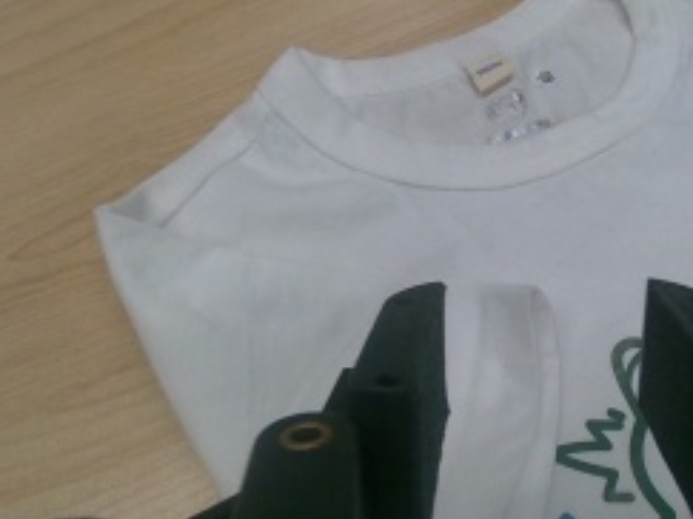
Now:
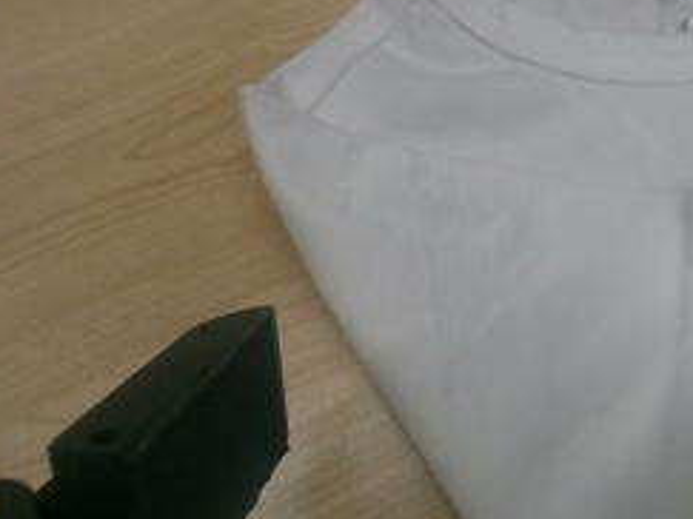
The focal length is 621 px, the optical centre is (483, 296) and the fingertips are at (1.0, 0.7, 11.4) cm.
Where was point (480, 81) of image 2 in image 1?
[320, 189]
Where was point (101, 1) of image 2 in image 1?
[2, 121]
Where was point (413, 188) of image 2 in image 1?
[244, 288]
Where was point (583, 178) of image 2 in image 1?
[398, 275]
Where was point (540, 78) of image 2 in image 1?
[372, 186]
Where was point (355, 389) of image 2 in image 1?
[179, 459]
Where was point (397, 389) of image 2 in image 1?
[212, 459]
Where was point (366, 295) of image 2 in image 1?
[196, 379]
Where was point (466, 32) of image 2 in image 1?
[312, 147]
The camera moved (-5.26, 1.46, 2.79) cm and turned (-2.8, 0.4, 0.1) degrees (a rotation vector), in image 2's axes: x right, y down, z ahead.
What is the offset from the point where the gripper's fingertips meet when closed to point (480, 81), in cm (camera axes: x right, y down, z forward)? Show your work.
In image 1: (320, 189)
Lens distortion: small
Without the rotation = (320, 189) rotated by (2.8, -0.4, -0.1) degrees = (314, 158)
Disparity in x = 314 - 480 = -166 px
Pixels from centre = 314 - 483 = -169 px
Depth = (focal length · move right - pixels from centre · move ahead) / disparity = (621 · (-5.26) - (-169) · 2.79) / (-166) = (-3266.46 - (-471.51)) / (-166) = -2794.95 / (-166) = 16.8 cm
Right of the camera = (x - centre x) · depth / focal length = (480 - 483) · 16.8 / 621 = -0.1 cm
Down from the camera = (y - centre y) · depth / focal length = (81 - 296) · 16.8 / 621 = -5.8 cm
From the fingertips = (right, down, depth) - fingertips = (-0.1, -5.8, 16.8) - (1.0, 0.7, 11.4) = (-1.1, -6.5, 5.4) cm
If I closed now, would that point be between the fingertips? no
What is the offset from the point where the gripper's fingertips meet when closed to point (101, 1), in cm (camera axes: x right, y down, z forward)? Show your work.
In image 1: (2, 121)
Lens distortion: small
Without the rotation = (2, 121) rotated by (2.8, -0.4, -0.1) degrees = (-13, 88)
Disparity in x = -13 - 101 = -114 px
Pixels from centre = -13 - 483 = -496 px
Depth = (focal length · move right - pixels from centre · move ahead) / disparity = (621 · (-5.26) - (-496) · 2.79) / (-114) = (-3266.46 - (-1383.84)) / (-114) = -1882.62 / (-114) = 16.5 cm
Right of the camera = (x - centre x) · depth / focal length = (101 - 483) · 16.5 / 621 = -10.1 cm
Down from the camera = (y - centre y) · depth / focal length = (1 - 296) · 16.5 / 621 = -7.8 cm
From the fingertips = (right, down, depth) - fingertips = (-10.1, -7.8, 16.5) - (1.0, 0.7, 11.4) = (-11.1, -8.5, 5.1) cm
If I closed now, would that point be between the fingertips? no
